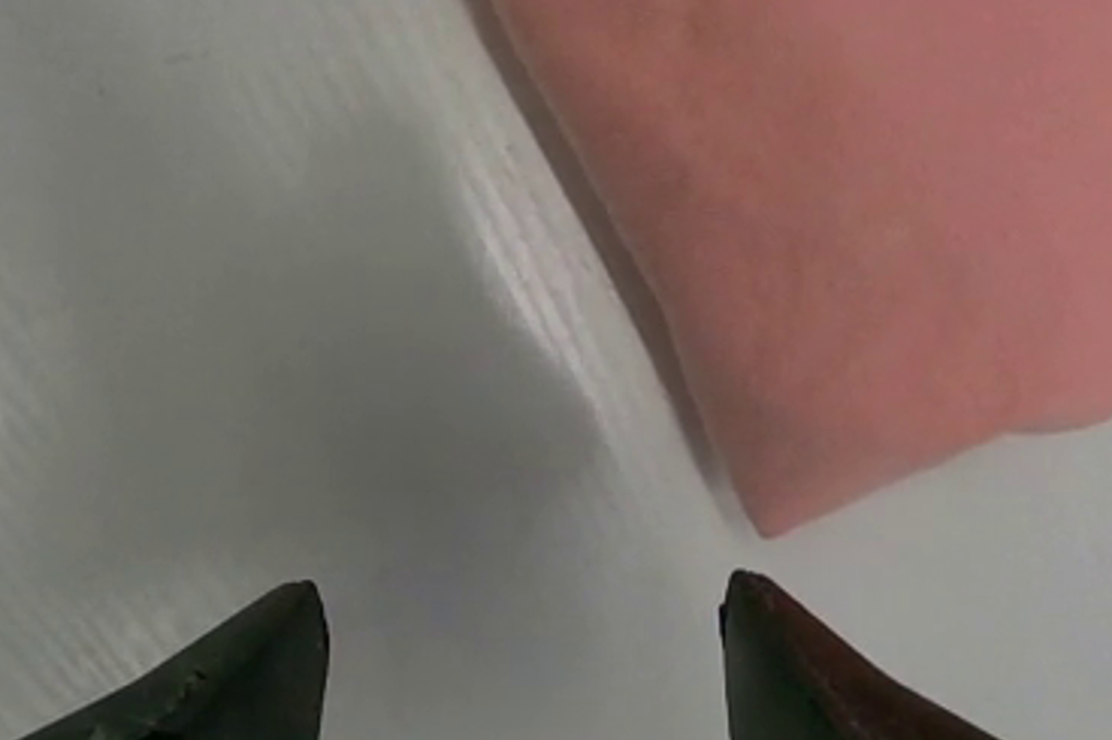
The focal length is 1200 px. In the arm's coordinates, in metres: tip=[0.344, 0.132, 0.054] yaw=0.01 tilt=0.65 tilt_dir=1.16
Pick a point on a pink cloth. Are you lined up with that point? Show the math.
Pink cloth: pixel (971, 52)
Going straight down, the gripper lands at: (470, 530)
Gap right in the picture ≈ 0.067 m
Gap up in the picture ≈ 0.066 m
Picture right, in the arm's axes = (cos(yaw), sin(yaw)) = (cos(0.01), sin(0.01)) = (1.000, 0.010)
Picture up, in the arm's axes = (-sin(yaw), cos(yaw)) = (-0.010, 1.000)
Move = gap right * picture right + gap up * picture up = 0.067 * (1.000, 0.010) + 0.066 * (-0.010, 1.000) = (0.066, 0.067) m
Target = tip + move = (0.344, 0.132) + (0.066, 0.067) = (0.410, 0.199) m
Length of the move = sqrt(0.066^2 + 0.067^2) = 0.094 m
Lined up (within 0.02 m)? 0.094 >= 0.02, so no
